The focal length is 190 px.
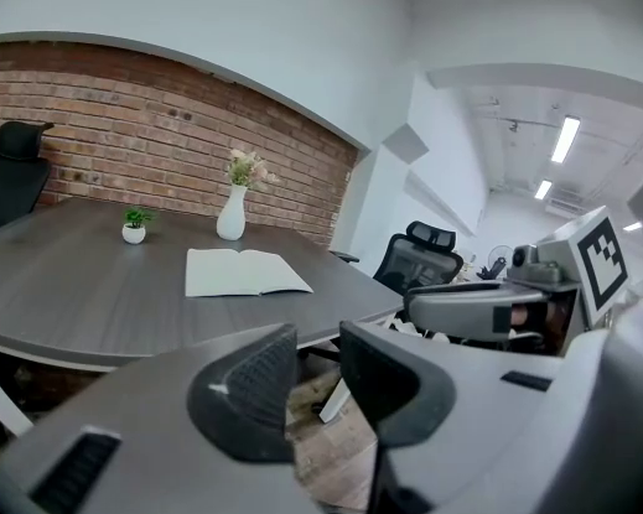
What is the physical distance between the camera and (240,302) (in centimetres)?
35.4

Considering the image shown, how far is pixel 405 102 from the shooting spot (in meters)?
0.894

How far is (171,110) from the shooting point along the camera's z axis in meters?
0.533

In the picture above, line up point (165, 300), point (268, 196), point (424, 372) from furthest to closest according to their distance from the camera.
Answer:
point (268, 196) → point (165, 300) → point (424, 372)

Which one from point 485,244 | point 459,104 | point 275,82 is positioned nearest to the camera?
point 275,82

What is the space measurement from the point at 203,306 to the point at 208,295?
0.031 meters

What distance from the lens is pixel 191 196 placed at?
0.754 meters

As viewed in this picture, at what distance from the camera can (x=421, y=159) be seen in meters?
1.522

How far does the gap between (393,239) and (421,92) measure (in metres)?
1.096

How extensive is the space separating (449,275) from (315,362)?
102.1 centimetres

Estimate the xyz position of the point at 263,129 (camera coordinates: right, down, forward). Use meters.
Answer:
(-0.306, -0.660, 0.814)

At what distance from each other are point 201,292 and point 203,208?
67.5cm

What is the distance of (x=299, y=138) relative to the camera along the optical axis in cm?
94.6

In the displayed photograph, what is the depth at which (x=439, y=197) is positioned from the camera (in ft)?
6.695

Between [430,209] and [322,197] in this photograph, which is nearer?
[322,197]

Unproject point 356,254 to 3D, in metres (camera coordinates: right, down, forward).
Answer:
(0.251, -0.016, 1.340)

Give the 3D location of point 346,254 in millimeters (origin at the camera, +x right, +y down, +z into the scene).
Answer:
(146, -13, 1097)

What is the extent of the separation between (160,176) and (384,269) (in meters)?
1.414

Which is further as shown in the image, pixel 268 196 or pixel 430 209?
pixel 430 209

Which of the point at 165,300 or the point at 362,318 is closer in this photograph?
the point at 165,300

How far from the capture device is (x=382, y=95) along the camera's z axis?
39.00 inches

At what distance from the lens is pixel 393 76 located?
3.076ft

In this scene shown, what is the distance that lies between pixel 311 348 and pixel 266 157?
1190mm
